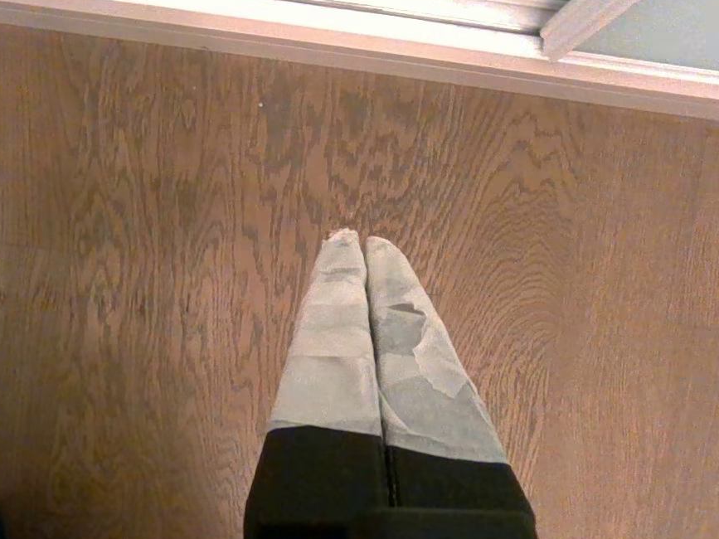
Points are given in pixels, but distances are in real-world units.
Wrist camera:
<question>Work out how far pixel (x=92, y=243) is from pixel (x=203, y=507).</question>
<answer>0.303 m</answer>
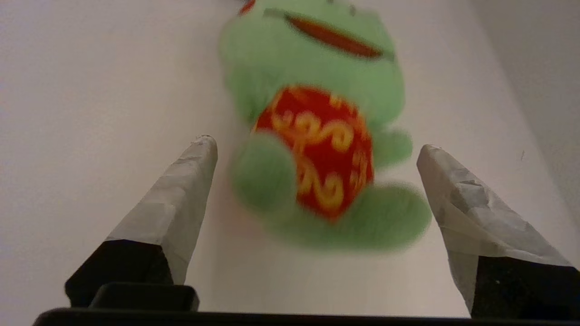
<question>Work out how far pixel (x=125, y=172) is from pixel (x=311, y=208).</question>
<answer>0.122 m</answer>
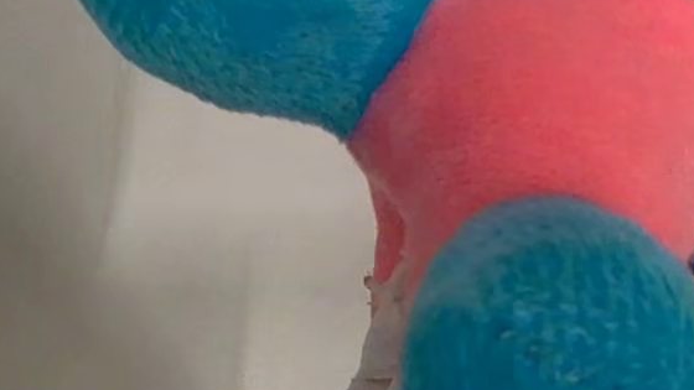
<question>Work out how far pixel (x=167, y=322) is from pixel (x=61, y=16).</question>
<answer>0.205 m</answer>
